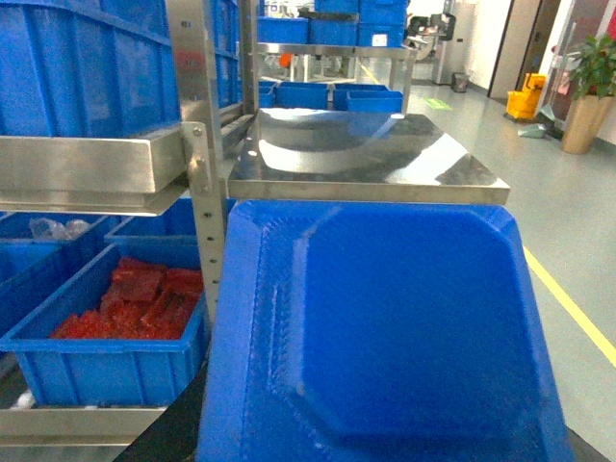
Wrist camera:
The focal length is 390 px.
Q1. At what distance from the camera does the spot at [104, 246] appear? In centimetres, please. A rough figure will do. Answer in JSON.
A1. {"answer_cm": 134}

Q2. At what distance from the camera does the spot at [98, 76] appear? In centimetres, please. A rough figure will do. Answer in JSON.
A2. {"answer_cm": 53}

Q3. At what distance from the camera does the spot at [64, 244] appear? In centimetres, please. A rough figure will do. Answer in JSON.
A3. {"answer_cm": 113}

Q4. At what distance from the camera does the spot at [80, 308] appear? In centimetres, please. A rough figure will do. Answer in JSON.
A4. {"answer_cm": 95}

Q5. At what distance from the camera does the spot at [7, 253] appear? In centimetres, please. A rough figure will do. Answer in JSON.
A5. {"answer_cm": 112}

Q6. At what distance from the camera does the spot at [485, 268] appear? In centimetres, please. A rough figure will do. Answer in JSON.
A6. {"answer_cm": 6}

